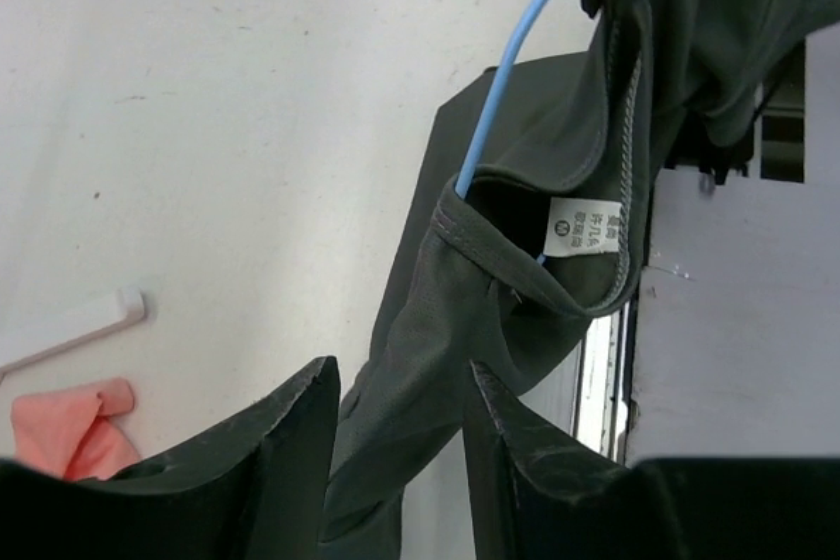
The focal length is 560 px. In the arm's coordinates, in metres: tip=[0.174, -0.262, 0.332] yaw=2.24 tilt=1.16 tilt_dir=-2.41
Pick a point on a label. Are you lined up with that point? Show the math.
Label: at (584, 226)
Going straight down, the gripper lands at: (411, 385)
Error right in the picture ≈ 0.064 m
Error up in the picture ≈ 0.073 m
Picture right, in the arm's axes = (cos(yaw), sin(yaw)) = (cos(2.24), sin(2.24)) = (-0.620, 0.784)
Picture up, in the arm's axes = (-sin(yaw), cos(yaw)) = (-0.784, -0.620)
Move = error right * picture right + error up * picture up = 0.064 * (-0.620, 0.784) + 0.073 * (-0.784, -0.620) = (-0.097, 0.005) m
Goal = tip + move = (0.174, -0.262) + (-0.097, 0.005) = (0.077, -0.257) m
Distance to move = sqrt((-0.097)^2 + 0.005^2) = 0.097 m
Lined up (within 0.02 m)? 0.097 >= 0.02, so no
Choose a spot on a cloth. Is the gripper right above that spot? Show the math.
Cloth: at (65, 436)
Going straight down, the gripper lands at: (411, 385)
Error right in the picture ≈ -0.333 m
Error up in the picture ≈ -0.005 m
Picture right, in the arm's axes = (cos(yaw), sin(yaw)) = (cos(2.24), sin(2.24)) = (-0.620, 0.784)
Picture up, in the arm's axes = (-sin(yaw), cos(yaw)) = (-0.784, -0.620)
Move = error right * picture right + error up * picture up = -0.333 * (-0.620, 0.784) + (-0.005) * (-0.784, -0.620) = (0.210, -0.258) m
Goal = tip + move = (0.174, -0.262) + (0.210, -0.258) = (0.384, -0.520) m
Distance to move = sqrt(0.210^2 + (-0.258)^2) = 0.333 m
Lined up (within 0.02 m)? 0.333 >= 0.02, so no
